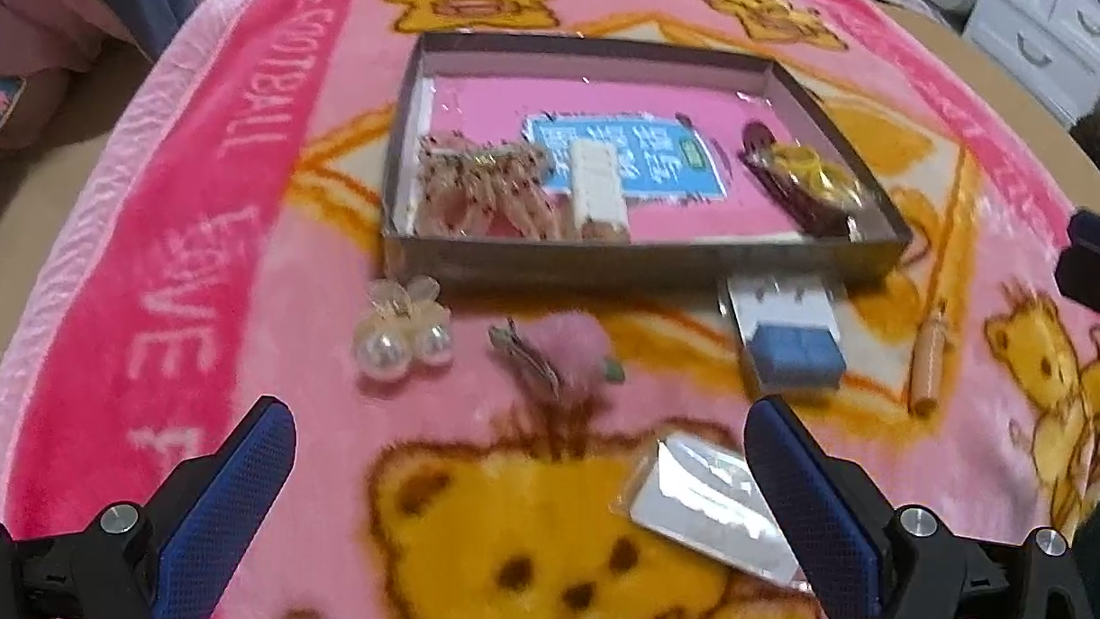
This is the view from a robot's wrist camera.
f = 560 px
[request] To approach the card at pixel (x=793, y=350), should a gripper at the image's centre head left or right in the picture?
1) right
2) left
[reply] 1
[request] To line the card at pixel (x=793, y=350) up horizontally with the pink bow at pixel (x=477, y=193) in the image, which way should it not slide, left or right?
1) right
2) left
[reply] 1
